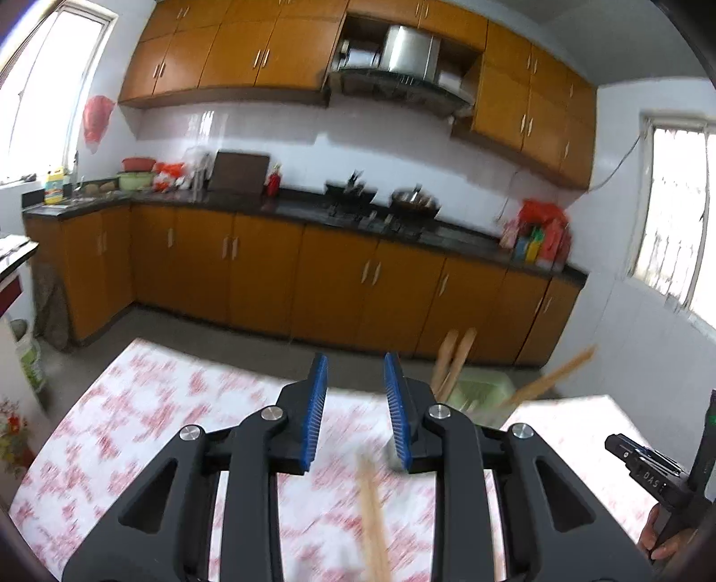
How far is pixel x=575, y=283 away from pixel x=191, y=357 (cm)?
~248.7cm.
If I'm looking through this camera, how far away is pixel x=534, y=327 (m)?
~1.625m.
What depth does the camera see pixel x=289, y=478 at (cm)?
~27.9cm.
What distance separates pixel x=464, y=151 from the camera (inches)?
~68.1in.
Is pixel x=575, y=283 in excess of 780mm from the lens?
Yes.
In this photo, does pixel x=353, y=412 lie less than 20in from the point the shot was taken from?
Yes.
